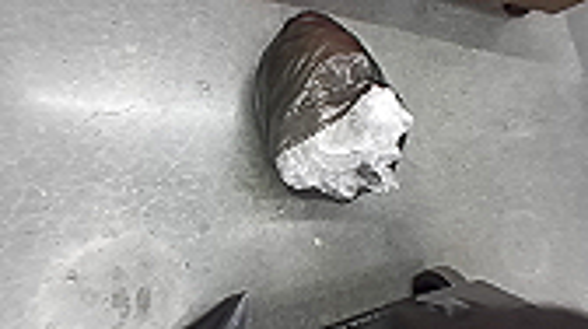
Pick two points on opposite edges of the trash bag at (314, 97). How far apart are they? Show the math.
True size ~ 37.0 cm
Endpoints: (275, 39), (376, 190)
Size in the image = sqrt((376 - 275)**2 + (190 - 39)**2) = 182 px
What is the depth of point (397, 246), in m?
0.85
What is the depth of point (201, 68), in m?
0.71
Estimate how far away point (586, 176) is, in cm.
128.1
